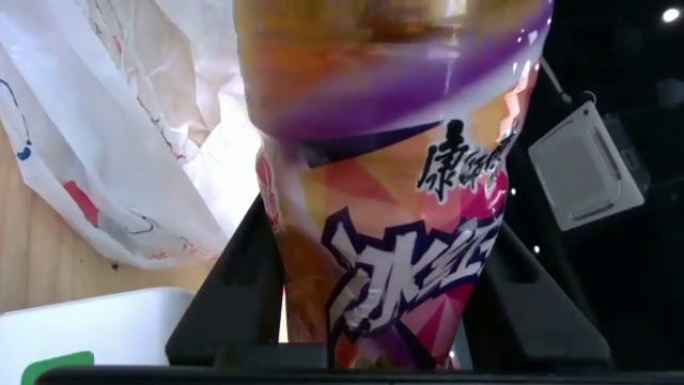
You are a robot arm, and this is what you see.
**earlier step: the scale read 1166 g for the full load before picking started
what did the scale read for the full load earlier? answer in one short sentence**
the scale read 1166 g for the full load.

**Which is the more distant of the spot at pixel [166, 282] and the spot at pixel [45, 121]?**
spot at pixel [166, 282]

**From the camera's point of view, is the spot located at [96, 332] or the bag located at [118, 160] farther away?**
bag

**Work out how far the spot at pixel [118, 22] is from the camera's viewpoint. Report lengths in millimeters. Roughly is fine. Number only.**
267

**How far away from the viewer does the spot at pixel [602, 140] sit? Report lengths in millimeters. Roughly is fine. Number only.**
2684

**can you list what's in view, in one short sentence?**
there's a colourful package between black gripper fingers, a white plastic bag on a wooden surface, a white object with a green patch, and a pale boxy object on the dark right side.

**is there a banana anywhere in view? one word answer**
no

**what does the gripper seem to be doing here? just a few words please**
holding a colourful packaged drink or snack

